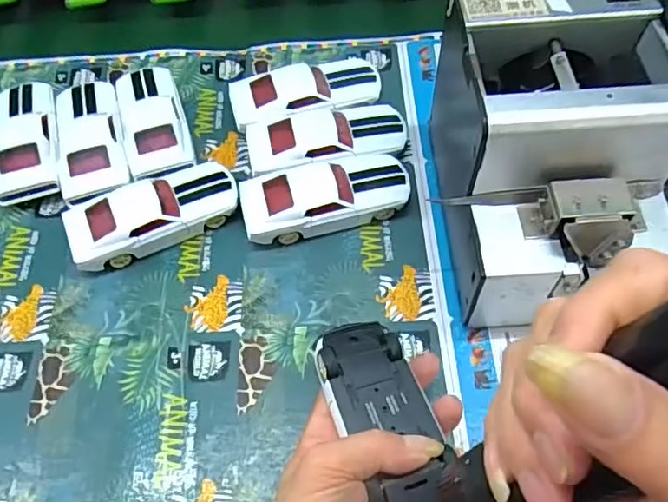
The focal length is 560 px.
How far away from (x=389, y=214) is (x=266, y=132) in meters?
0.121

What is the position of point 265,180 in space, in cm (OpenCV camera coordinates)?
(-5.3, -5.5, 43.5)

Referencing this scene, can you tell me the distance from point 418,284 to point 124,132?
270 millimetres

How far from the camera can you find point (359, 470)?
0.280 metres

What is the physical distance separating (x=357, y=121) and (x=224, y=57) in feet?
0.552

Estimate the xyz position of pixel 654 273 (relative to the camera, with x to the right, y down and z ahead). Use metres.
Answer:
(0.086, 0.006, 0.152)

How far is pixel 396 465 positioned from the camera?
0.941 ft

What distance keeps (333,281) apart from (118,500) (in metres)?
0.202

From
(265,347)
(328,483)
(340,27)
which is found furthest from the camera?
(340,27)

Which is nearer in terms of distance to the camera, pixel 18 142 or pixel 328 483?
pixel 328 483

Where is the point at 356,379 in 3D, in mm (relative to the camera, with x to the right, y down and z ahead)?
(13, 75, 331)

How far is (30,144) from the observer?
0.460 meters

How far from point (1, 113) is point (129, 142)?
0.129m

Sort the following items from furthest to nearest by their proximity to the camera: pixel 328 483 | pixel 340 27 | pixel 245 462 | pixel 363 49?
pixel 340 27, pixel 363 49, pixel 245 462, pixel 328 483

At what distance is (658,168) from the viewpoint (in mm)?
359

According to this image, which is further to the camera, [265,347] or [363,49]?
[363,49]

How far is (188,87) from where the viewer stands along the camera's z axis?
1.739 ft

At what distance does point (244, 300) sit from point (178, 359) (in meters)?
0.062

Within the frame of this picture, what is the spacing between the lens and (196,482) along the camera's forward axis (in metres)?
0.353

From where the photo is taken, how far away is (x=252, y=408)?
0.377m

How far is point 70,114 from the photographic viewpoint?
0.482 m

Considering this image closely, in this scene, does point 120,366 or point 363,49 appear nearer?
point 120,366

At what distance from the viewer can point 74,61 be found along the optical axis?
55.1cm
